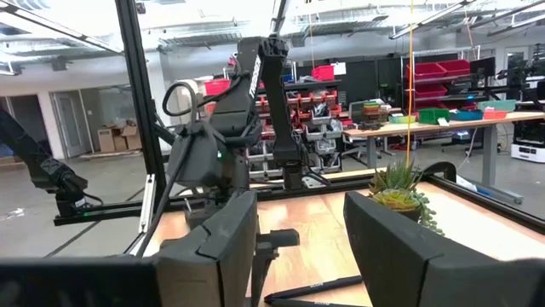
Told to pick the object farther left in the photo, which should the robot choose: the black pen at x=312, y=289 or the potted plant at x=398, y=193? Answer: the black pen
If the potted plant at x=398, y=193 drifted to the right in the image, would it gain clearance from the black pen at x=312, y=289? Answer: yes
